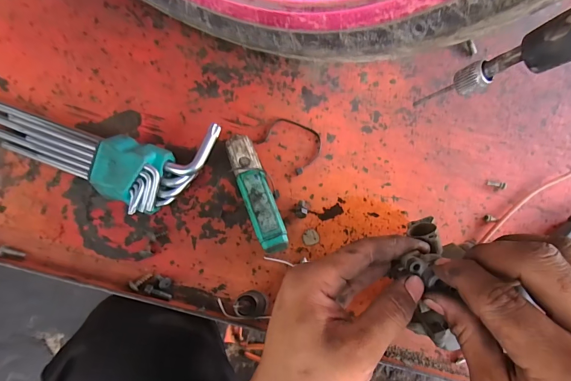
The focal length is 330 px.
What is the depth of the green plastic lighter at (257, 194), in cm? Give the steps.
Edges: (234, 135), (278, 252)
Physical size: about 10.7 cm
Size in the image = sqrt((278 - 234)^2 + (252 - 135)^2) = 125 px
Distance from the camera = focal length * physical size / size in the image = 330 * 10.7 / 125 = 28.2 cm
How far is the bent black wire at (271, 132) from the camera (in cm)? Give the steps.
Edges: (268, 122), (314, 161)
Physical size: about 5.5 cm
Size in the image = sqrt((314 - 268)^2 + (161 - 122)^2) = 60 px
Distance from the camera = focal length * physical size / size in the image = 330 * 5.5 / 60 = 30.2 cm
